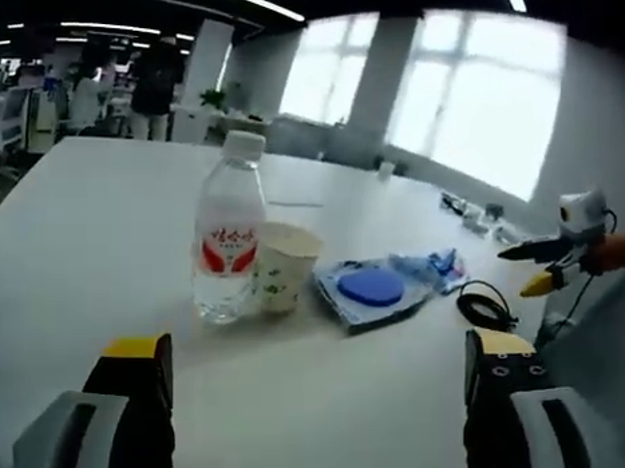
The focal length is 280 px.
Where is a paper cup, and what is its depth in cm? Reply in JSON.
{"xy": [280, 256], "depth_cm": 25.5}
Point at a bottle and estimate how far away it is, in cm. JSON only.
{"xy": [230, 214], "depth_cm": 21.1}
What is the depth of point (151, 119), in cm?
236.1
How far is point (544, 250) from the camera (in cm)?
33.0
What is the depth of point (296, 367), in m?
0.229
